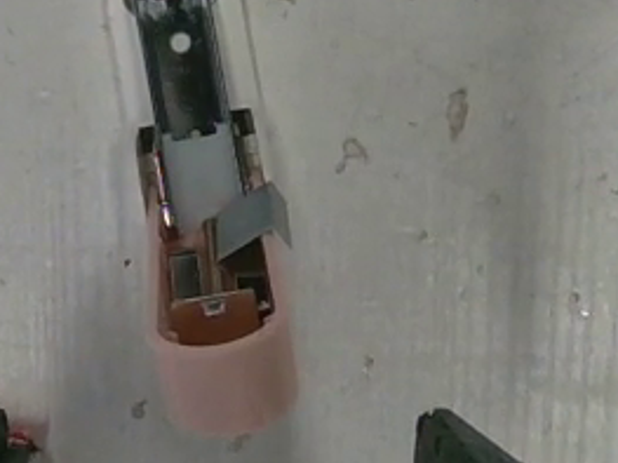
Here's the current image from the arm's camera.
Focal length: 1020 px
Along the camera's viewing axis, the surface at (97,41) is 218 mm out.
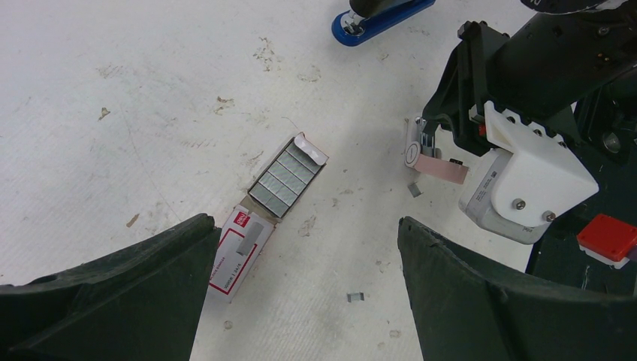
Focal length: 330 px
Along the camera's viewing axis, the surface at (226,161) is 283 mm out.
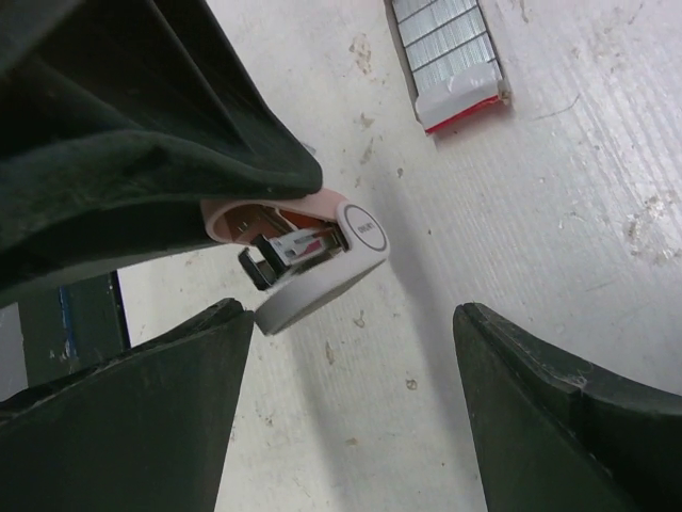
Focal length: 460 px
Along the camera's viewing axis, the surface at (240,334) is 142 mm out.
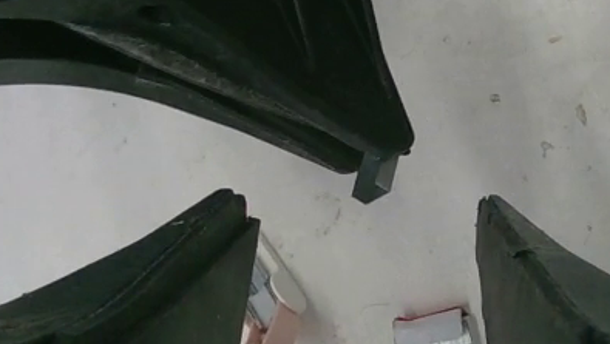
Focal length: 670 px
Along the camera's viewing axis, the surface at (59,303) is 88 mm out.
